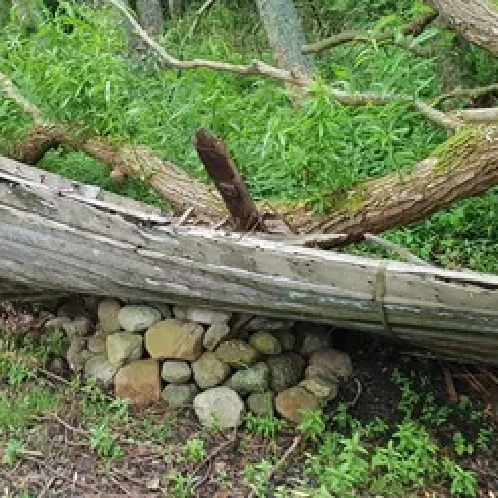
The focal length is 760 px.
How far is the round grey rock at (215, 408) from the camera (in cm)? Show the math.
Edges: (193, 408), (245, 408)
Actual size ~ 24.0 cm
Size in pixels = 245 - 193 = 52 px
Distance from the camera = focal length * actual size / size in pixels = 760 * 24.0 / 52 = 350.8 cm
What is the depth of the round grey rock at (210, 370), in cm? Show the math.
Edges: (197, 386), (224, 362)
Actual size ~ 17.4 cm
Size in pixels = sqrt((224 - 197)**2 + (386 - 362)**2) = 36 px
Distance from the camera = focal length * actual size / size in pixels = 760 * 17.4 / 36 = 367.3 cm
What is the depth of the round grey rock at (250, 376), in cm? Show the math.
Edges: (225, 385), (268, 370)
Actual size ~ 21.4 cm
Size in pixels = sqrt((268 - 225)**2 + (385 - 370)**2) = 46 px
Distance from the camera = focal length * actual size / size in pixels = 760 * 21.4 / 46 = 353.6 cm
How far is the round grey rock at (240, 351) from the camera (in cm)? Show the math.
Edges: (218, 344), (255, 362)
Actual size ~ 19.6 cm
Size in pixels = sqrt((255 - 218)**2 + (362 - 344)**2) = 41 px
Distance from the camera = focal length * actual size / size in pixels = 760 * 19.6 / 41 = 363.3 cm
